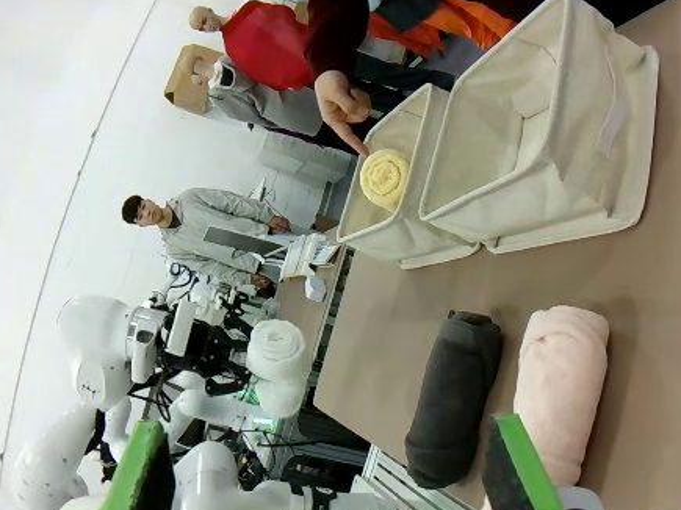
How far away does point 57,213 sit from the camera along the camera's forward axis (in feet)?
13.889

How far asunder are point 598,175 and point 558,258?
13.5 cm

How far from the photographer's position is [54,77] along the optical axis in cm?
422.9

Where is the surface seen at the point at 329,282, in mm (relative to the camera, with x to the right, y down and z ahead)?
(-40, 100, 2077)

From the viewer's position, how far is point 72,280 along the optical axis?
427.6cm

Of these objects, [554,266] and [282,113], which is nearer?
[554,266]

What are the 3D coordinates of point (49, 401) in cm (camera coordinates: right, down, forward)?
(-237.7, 117.1, 411.6)

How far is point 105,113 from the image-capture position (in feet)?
14.390

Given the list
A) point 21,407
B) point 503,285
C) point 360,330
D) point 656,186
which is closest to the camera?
point 656,186

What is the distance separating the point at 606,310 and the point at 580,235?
3.76 inches

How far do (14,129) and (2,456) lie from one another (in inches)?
107.15

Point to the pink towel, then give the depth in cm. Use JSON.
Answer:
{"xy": [558, 382], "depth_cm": 45.4}

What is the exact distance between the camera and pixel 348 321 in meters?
1.228

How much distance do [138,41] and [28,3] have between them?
1.107 m

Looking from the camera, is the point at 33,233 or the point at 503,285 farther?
the point at 33,233

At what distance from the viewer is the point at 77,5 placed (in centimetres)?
429.7

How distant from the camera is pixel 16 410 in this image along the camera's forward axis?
13.189 ft

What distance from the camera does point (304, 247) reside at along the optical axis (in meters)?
2.398
